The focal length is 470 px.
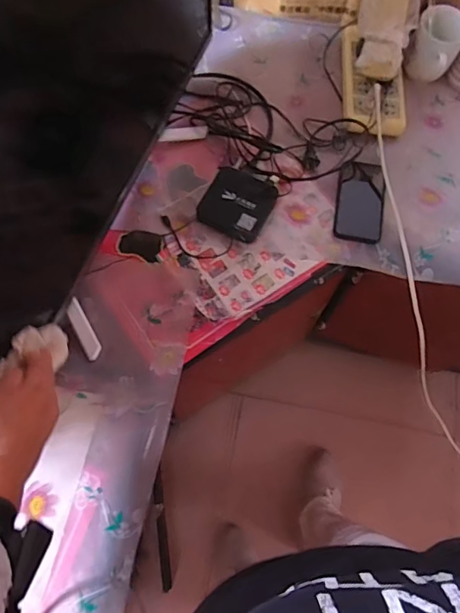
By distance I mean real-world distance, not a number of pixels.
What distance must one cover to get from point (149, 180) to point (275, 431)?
2.744ft

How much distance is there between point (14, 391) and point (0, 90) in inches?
24.21

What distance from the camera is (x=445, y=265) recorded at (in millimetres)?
726

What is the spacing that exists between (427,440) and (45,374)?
1.074 metres

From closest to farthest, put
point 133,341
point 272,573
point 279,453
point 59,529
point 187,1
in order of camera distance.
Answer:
point 272,573, point 59,529, point 133,341, point 187,1, point 279,453

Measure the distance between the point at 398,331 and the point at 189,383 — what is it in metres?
0.542

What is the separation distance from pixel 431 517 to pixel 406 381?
0.454m

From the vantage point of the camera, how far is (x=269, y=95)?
801 millimetres

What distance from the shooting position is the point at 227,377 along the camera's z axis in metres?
1.300

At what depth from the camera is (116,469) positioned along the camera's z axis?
59.8 centimetres

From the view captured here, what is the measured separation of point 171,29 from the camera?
2.946ft

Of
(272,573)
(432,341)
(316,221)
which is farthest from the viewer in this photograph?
(432,341)

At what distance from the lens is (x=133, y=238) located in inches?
27.94

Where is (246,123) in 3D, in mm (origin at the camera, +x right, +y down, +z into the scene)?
(27, -301, 777)

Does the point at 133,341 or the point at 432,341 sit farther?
the point at 432,341

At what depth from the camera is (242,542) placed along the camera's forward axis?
45.68 inches

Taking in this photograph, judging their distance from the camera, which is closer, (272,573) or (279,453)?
(272,573)

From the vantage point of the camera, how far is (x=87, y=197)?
705mm

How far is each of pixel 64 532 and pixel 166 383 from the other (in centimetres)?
21.4

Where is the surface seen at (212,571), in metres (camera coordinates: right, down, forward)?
(-0.040, 0.628, 1.121)

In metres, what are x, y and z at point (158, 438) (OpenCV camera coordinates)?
(-0.095, 0.176, 0.631)

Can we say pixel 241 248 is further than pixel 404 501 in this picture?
No

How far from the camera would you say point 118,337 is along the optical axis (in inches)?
25.97
